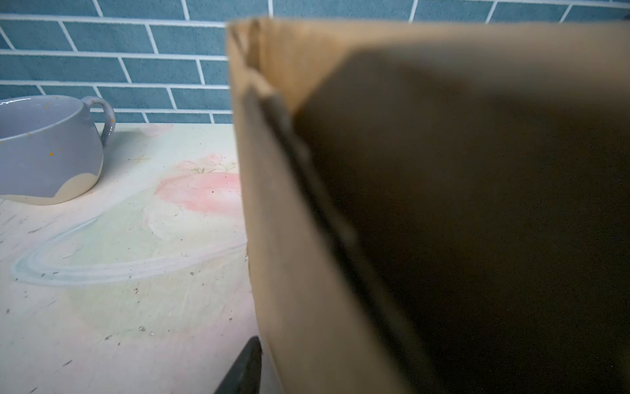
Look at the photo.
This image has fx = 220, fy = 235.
Point (214, 170) vs point (188, 334): is the first one farther from the camera?
(A) No
(B) Yes
B
Which sits closer to the camera, point (161, 13) or point (159, 84), in this frame?
(A) point (159, 84)
(B) point (161, 13)
B
point (147, 97) vs point (57, 118), which is further away
(A) point (57, 118)
(B) point (147, 97)
B
